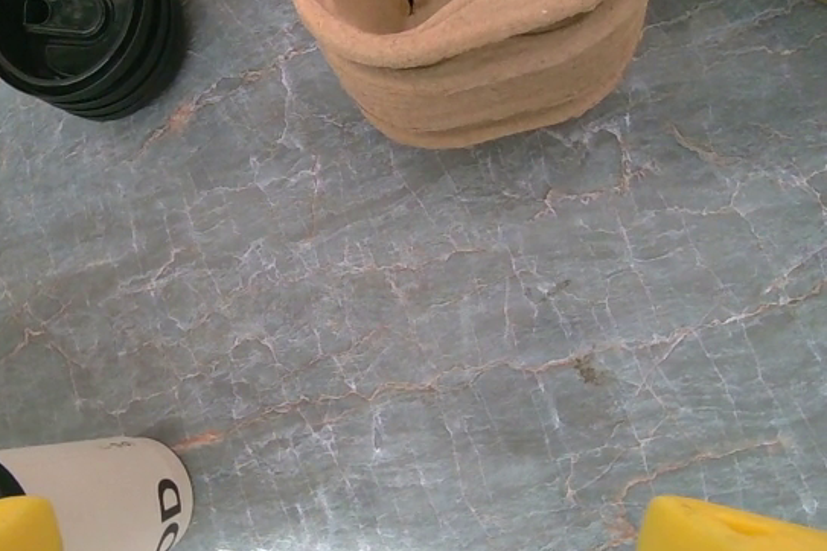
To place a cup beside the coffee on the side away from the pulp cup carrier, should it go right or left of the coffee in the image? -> Left
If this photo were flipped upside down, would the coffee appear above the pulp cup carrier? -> Yes
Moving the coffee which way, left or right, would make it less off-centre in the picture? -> Right
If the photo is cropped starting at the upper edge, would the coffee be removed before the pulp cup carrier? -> No
